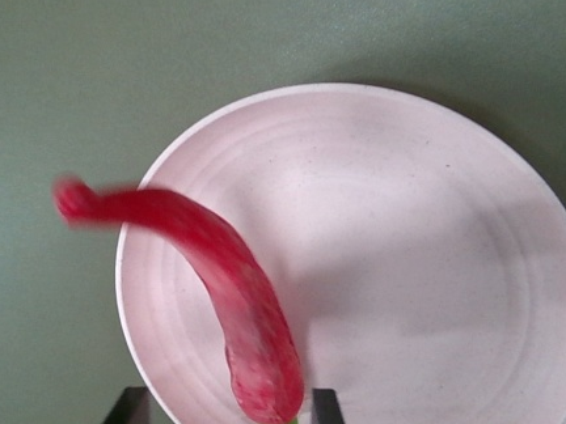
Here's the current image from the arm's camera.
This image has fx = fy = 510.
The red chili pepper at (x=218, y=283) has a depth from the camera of 19.5 cm.
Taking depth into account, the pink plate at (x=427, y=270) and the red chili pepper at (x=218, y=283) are 8.6 cm apart.
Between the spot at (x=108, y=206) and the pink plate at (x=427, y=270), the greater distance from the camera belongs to the pink plate at (x=427, y=270).
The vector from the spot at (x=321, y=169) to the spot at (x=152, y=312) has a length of 10.5 cm.
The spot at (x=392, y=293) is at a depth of 21.8 cm.
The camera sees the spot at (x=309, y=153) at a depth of 20.8 cm.
